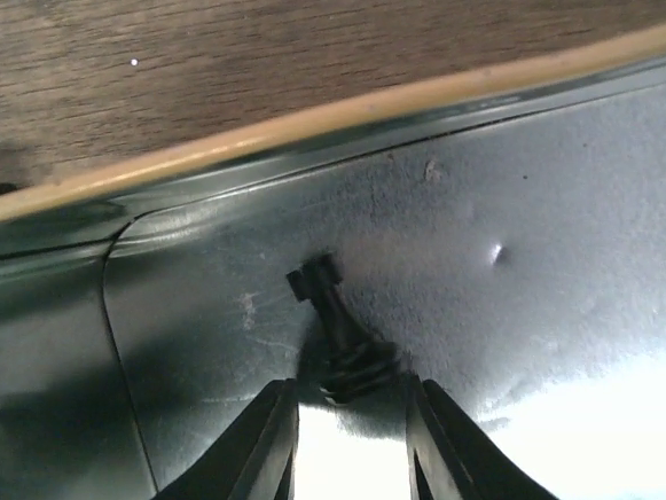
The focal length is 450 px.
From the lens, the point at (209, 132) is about 10.3 cm away.
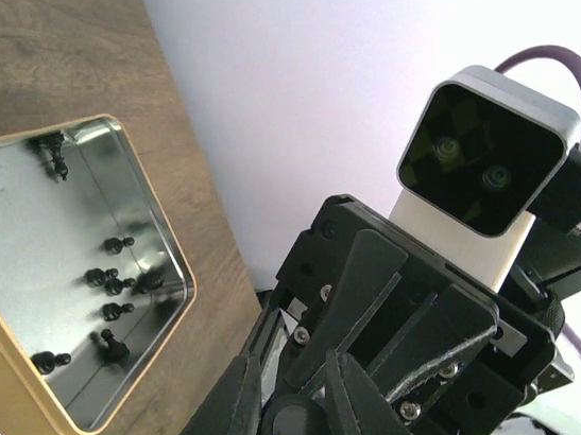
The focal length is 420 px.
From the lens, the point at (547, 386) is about 25.5 cm away.
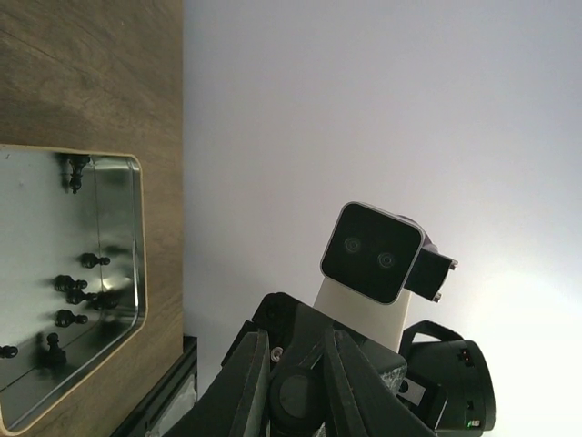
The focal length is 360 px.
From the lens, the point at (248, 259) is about 68.2 cm away.
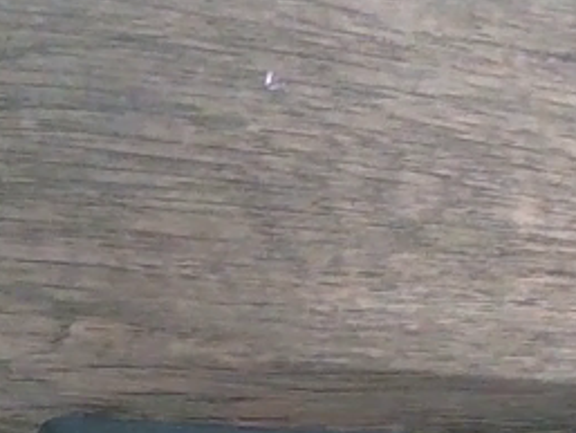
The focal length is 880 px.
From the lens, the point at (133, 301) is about 13.8 cm away.
